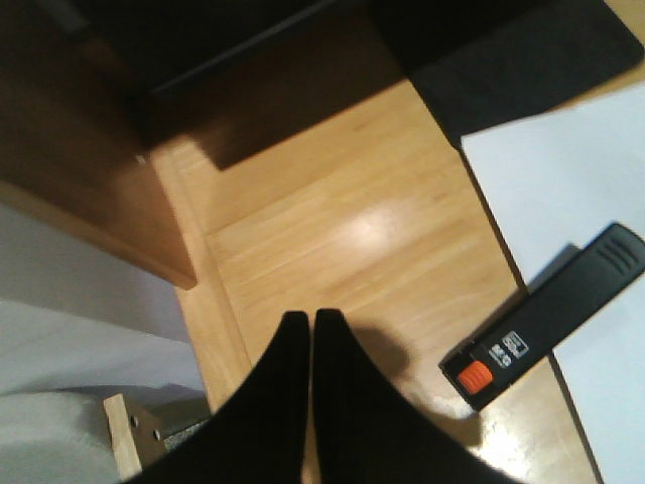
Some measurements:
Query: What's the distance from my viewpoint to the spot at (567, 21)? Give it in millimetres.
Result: 437mm.
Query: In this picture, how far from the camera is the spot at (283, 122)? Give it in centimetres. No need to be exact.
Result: 48cm.
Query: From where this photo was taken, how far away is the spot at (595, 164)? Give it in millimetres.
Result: 386mm.
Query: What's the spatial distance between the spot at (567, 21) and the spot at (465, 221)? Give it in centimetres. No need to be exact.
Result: 20cm.
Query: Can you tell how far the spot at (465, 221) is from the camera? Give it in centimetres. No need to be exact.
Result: 40cm.
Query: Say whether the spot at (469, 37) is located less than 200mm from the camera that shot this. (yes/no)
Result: No.
